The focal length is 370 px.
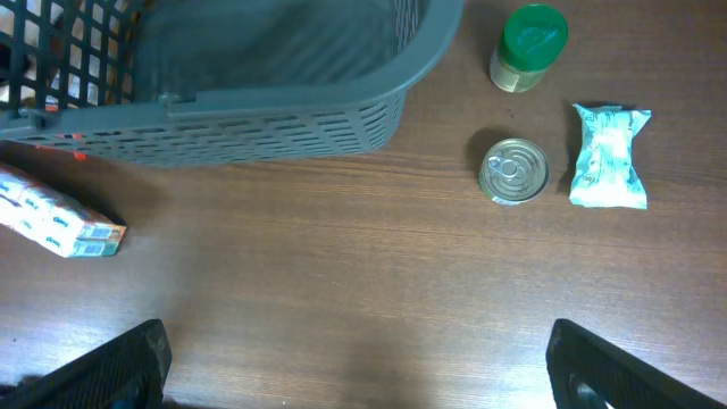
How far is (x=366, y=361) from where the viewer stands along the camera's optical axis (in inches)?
17.91

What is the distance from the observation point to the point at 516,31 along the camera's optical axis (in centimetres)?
39.6

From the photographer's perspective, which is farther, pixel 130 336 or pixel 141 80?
pixel 141 80

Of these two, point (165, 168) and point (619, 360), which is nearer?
point (619, 360)

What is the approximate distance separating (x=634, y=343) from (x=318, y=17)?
55.8cm

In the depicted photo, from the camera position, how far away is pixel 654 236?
16.91 inches

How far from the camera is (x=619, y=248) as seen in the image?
43.3 centimetres

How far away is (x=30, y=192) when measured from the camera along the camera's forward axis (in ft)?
1.53

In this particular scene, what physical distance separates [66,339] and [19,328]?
0.251ft

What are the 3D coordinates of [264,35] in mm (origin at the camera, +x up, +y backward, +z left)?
(229, -501, 131)

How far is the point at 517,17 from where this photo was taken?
0.40 meters

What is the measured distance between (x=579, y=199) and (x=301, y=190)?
341 millimetres

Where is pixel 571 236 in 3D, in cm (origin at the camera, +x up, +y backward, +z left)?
(-4.1, -44.2, -25.5)

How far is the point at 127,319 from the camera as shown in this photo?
503mm

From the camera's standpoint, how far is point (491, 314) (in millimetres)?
443

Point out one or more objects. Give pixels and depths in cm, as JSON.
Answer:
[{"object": "white-green packet", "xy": [610, 157], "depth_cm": 41.8}, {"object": "green-lidded jar", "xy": [529, 46], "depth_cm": 39.1}, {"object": "tin can", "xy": [515, 172], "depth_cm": 43.0}]

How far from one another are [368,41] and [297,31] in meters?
0.10

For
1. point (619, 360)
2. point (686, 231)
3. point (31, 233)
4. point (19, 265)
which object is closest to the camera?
point (619, 360)
